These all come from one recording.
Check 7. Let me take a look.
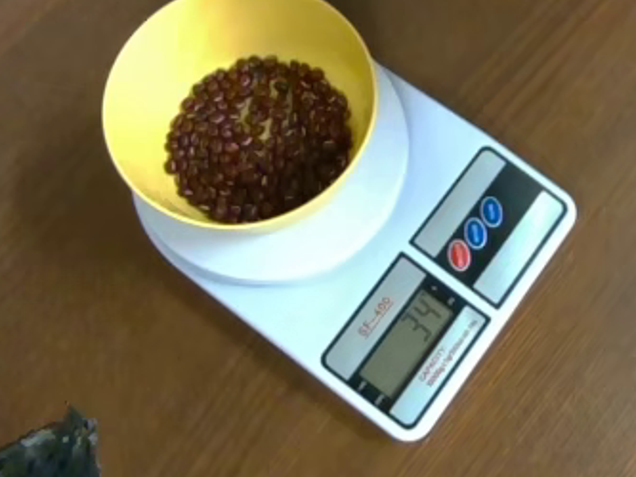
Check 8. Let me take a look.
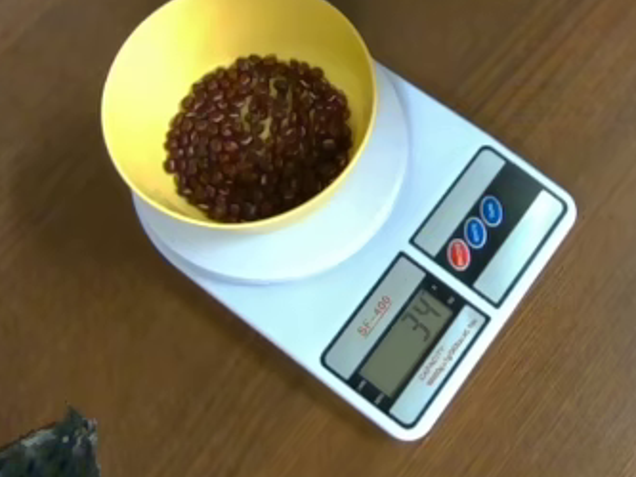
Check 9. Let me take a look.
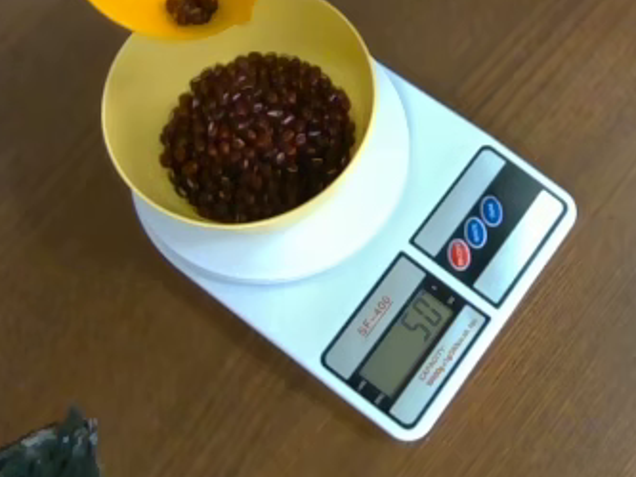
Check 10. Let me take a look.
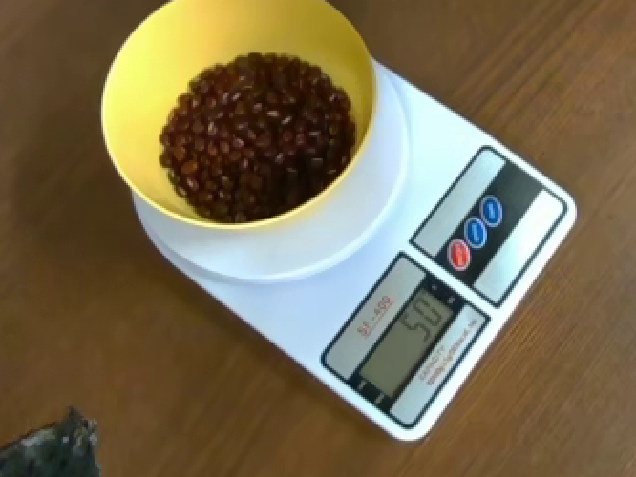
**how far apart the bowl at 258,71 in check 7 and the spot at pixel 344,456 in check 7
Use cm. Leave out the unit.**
19.8

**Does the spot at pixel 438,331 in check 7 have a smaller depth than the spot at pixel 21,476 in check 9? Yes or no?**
no

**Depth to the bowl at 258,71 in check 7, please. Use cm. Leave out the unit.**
32.2

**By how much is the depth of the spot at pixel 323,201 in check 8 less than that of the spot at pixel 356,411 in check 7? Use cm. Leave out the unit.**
4.5

